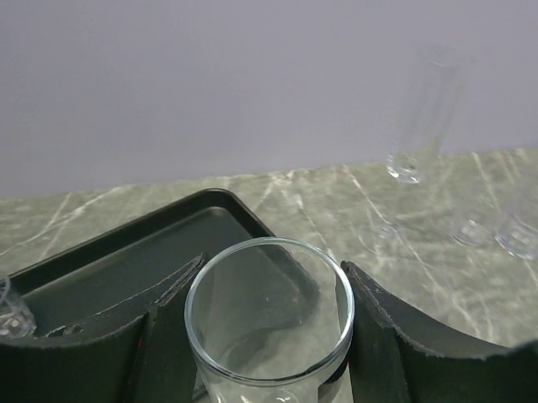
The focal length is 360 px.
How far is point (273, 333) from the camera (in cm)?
16.3
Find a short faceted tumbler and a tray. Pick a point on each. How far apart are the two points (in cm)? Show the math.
Short faceted tumbler: at (270, 303), depth ≈ 15.7 cm
Tray: at (81, 282), depth ≈ 42.4 cm
Difference in the image plane ≈ 24.1 cm
Depth difference = 42.4 - 15.7 = 26.7 cm
Distance = sqrt(difference in the image plane^2 + depth difference^2) = sqrt(24.1^2 + 26.7^2) = 36.0 cm
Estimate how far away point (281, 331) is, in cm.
16.3
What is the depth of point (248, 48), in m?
0.436
